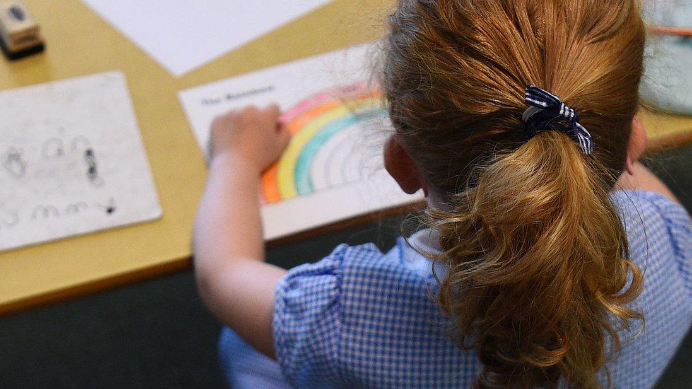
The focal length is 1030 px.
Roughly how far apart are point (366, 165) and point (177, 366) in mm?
784

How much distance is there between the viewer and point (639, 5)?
794 mm

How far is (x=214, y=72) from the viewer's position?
3.81 ft

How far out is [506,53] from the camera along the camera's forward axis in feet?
2.30

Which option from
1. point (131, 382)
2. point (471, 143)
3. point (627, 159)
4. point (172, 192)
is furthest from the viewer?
point (131, 382)

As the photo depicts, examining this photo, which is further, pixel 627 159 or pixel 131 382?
pixel 131 382

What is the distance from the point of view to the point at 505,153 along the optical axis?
0.71m

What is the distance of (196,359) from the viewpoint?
1729 millimetres

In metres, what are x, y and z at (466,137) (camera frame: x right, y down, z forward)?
(0.09, -0.04, 0.73)

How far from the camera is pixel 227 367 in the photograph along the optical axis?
1.18 m

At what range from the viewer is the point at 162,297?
1812 millimetres

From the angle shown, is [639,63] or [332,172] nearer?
[639,63]

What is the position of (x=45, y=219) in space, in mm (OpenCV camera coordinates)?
(-295, 24, 1013)

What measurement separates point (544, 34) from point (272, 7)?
23.3 inches

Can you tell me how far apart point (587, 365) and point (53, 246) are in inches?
20.4

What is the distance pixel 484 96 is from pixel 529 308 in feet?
0.49

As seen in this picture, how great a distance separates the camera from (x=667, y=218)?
0.93m

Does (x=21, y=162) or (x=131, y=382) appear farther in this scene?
(x=131, y=382)

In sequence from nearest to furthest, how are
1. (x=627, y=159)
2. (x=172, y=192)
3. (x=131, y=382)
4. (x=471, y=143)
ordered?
(x=471, y=143)
(x=627, y=159)
(x=172, y=192)
(x=131, y=382)

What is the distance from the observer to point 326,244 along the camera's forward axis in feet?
6.29

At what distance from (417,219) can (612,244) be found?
20 centimetres

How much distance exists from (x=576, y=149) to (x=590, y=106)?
0.04 m

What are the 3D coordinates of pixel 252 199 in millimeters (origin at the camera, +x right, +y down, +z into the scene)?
(-93, 5, 1014)
